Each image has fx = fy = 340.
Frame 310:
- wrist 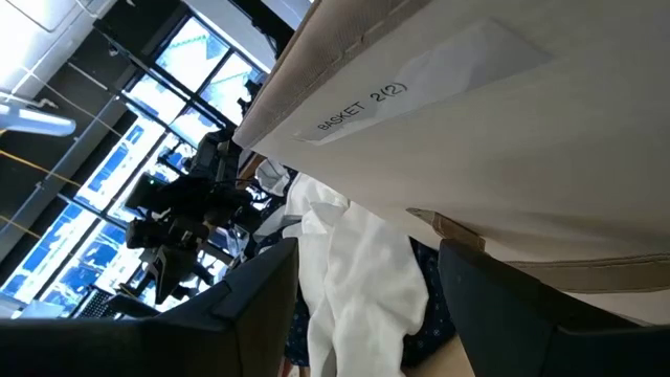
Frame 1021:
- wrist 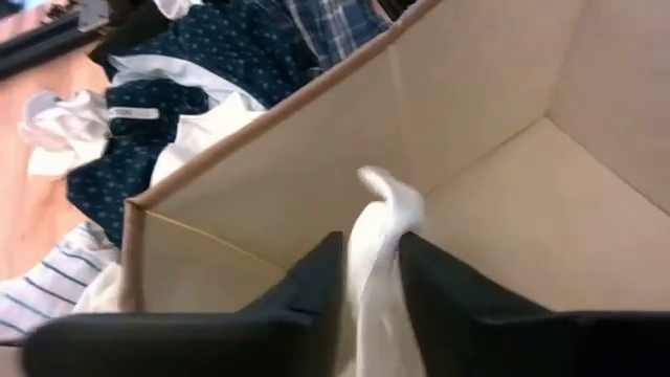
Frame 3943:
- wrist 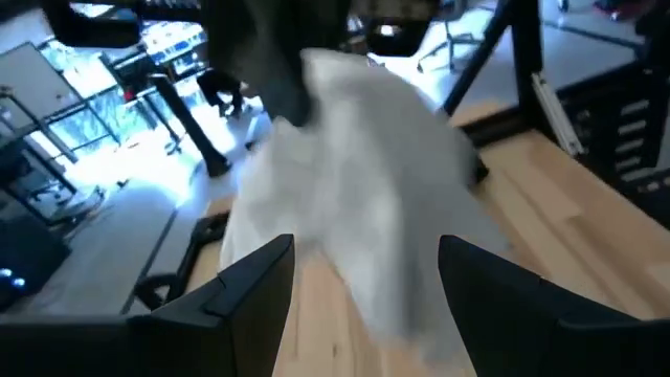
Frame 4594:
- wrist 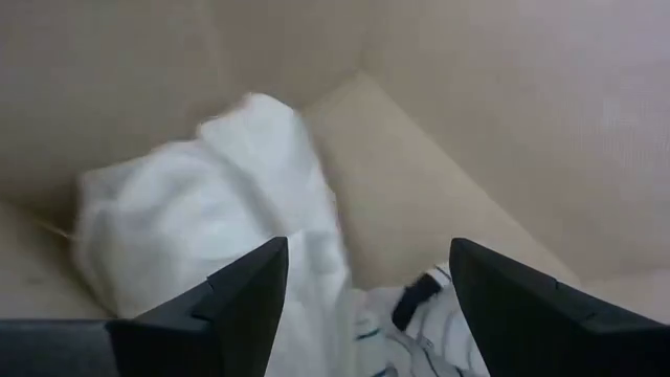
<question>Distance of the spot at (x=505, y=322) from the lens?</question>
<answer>75mm.</answer>
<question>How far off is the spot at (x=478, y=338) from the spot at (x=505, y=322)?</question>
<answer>15mm.</answer>
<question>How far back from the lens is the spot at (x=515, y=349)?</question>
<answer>72mm.</answer>
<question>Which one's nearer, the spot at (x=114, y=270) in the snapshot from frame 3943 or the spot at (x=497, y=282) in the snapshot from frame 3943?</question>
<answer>The spot at (x=497, y=282) in the snapshot from frame 3943.</answer>
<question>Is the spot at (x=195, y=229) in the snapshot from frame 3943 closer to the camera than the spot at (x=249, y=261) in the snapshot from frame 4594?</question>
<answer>Nope.</answer>
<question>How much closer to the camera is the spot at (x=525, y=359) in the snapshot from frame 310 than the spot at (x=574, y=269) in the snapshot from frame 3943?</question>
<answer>326mm.</answer>
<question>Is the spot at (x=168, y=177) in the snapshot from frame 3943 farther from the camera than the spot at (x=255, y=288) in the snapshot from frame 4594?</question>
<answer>Yep.</answer>
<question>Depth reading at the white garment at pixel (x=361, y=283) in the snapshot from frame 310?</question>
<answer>257mm.</answer>
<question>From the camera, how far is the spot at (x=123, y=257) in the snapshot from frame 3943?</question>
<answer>2657mm.</answer>
